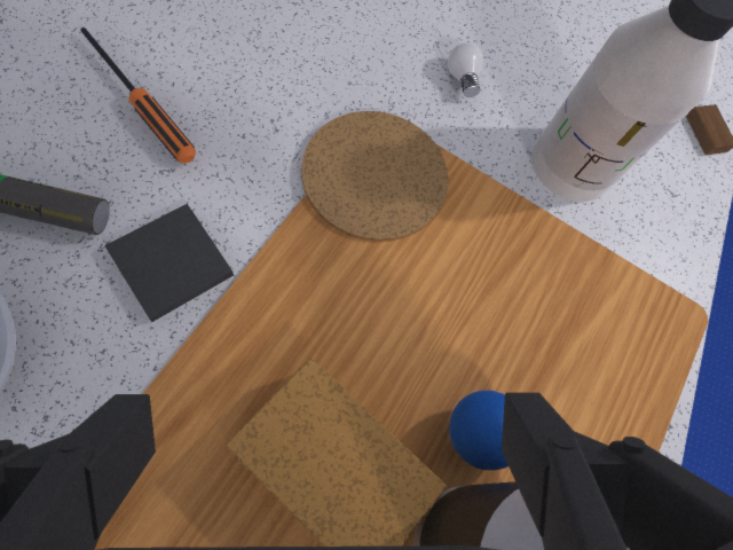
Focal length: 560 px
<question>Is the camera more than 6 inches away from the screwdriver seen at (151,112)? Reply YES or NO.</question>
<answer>YES</answer>
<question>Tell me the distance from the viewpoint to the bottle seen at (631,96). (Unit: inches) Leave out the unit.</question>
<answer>11.2</answer>
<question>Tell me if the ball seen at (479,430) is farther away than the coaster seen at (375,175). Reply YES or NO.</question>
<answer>NO</answer>
